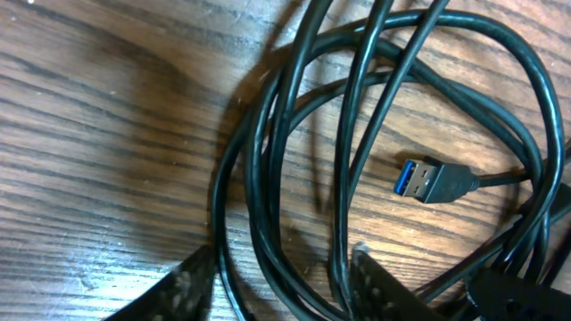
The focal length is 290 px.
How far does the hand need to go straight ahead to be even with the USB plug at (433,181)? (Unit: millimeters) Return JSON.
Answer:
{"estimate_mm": 21}
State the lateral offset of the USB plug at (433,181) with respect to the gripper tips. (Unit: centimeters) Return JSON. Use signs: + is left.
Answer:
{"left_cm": -5.5}
